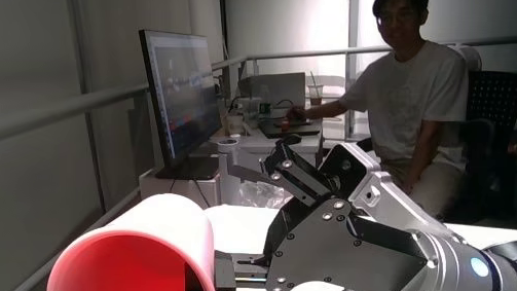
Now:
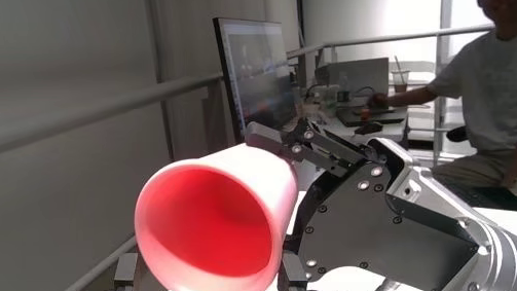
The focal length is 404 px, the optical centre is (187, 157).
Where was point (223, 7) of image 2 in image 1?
[149, 18]
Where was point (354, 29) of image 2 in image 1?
[273, 43]
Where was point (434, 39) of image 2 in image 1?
[343, 56]
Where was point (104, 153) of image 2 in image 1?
[23, 167]
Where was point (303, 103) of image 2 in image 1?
[228, 114]
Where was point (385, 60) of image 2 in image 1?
[302, 74]
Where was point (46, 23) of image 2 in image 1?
out of view
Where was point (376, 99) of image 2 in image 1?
[295, 111]
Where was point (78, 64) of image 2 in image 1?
out of view
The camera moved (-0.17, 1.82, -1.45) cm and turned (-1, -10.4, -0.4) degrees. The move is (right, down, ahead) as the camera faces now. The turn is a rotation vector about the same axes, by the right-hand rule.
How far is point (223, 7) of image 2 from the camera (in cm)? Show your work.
In image 1: (149, 18)
Lens distortion: small
With the camera's turn undone = (149, 18) rotated by (1, 10.4, 0.4) degrees = (224, 10)
Parallax in y = 10 − 7 = 3 px, too small to triangulate
Estimated depth ≈ 195.5 cm
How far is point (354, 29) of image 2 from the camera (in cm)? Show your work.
In image 1: (273, 43)
Lens distortion: small
With the camera's turn undone = (273, 43) rotated by (1, 10.4, 0.4) degrees = (355, 29)
Parallax in x = 355 − 354 = 1 px, too small to triangulate
Estimated depth ≈ 312.2 cm
